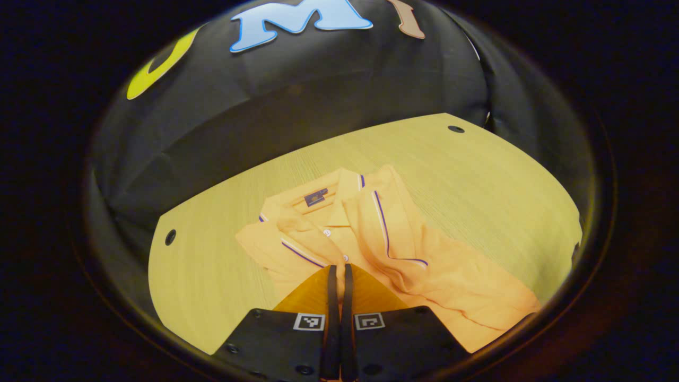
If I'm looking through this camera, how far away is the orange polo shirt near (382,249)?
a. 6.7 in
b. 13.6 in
a.
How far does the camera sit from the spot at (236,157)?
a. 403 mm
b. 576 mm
a.
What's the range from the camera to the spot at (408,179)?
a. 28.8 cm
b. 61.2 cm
a.
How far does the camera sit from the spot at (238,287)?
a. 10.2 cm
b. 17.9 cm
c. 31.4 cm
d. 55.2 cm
b.
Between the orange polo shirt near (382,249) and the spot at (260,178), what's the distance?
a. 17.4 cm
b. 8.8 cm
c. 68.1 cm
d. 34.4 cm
d.
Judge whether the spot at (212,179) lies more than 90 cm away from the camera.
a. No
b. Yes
a.
